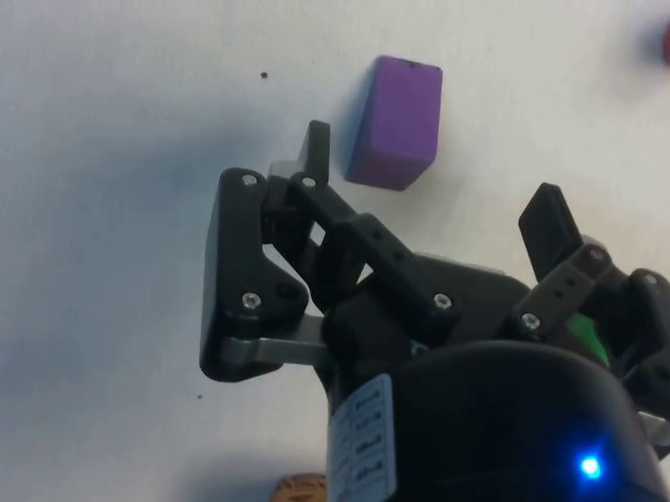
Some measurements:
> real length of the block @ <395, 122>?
about 5.6 cm
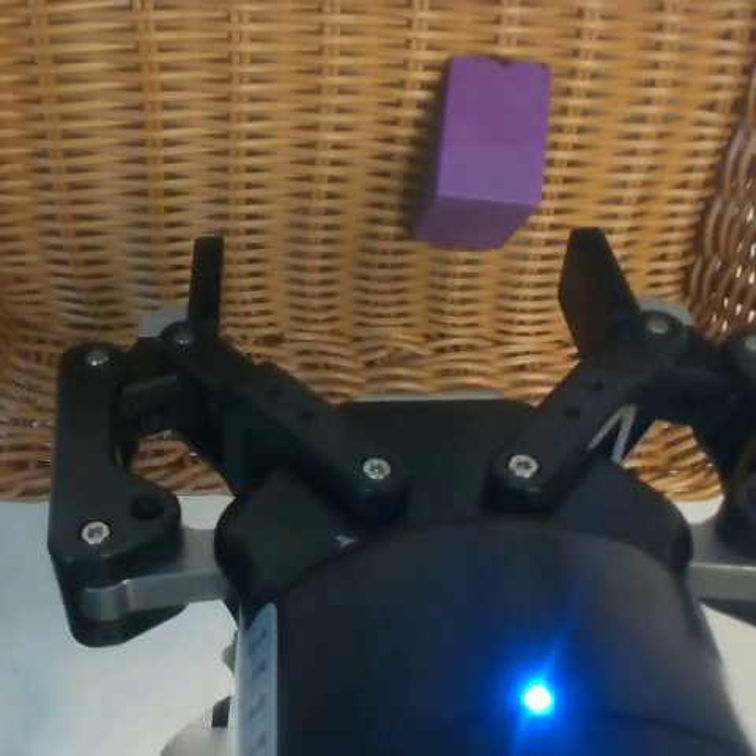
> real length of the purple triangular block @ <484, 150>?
about 6.0 cm
